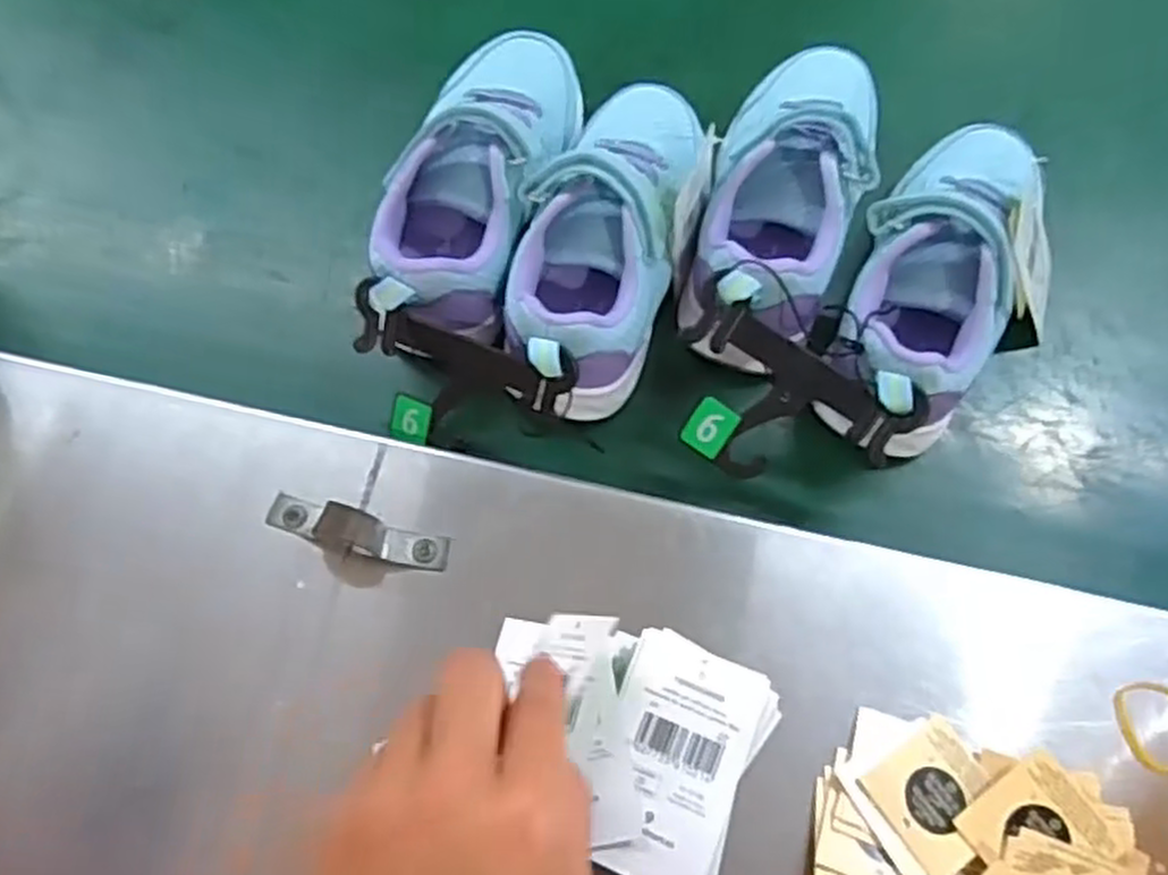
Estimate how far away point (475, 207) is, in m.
0.383
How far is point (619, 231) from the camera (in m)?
0.372
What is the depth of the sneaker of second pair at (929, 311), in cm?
40.3
